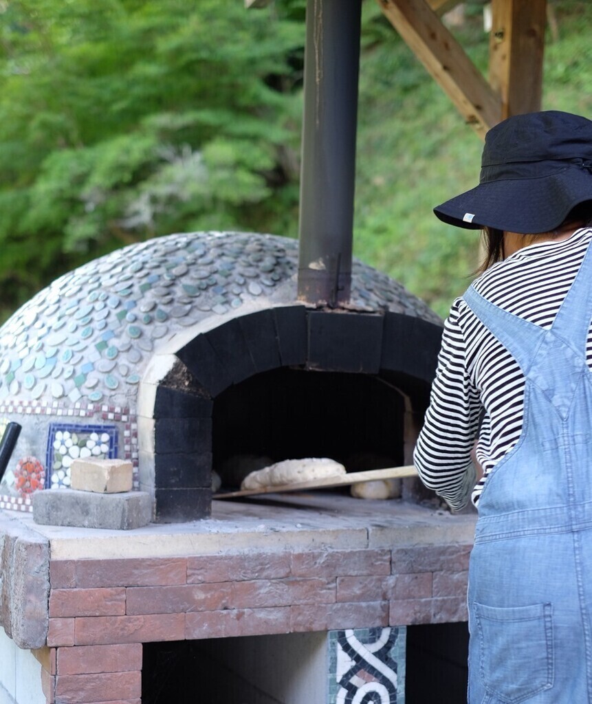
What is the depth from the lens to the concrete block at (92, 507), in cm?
278.3
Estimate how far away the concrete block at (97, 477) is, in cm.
280.1
